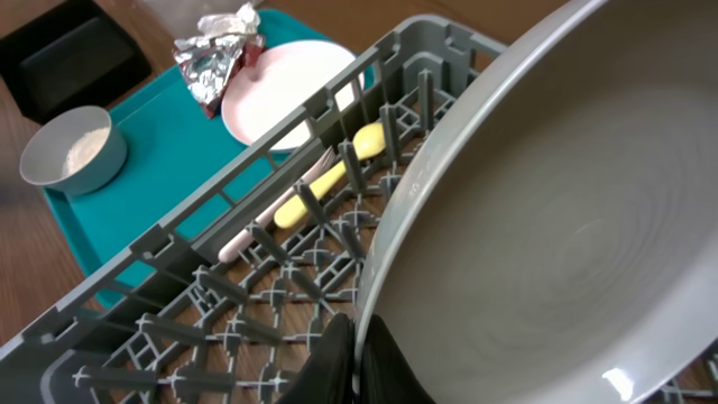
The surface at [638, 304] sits 162 millimetres from the camera.
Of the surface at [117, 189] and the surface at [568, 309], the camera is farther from the surface at [117, 189].
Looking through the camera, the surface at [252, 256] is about 371 millimetres away.
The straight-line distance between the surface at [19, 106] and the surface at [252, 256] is 459 millimetres.
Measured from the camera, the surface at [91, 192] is 468 millimetres away.
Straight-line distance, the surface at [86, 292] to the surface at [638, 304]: 366 millimetres.
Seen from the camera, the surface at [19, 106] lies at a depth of 526 millimetres.
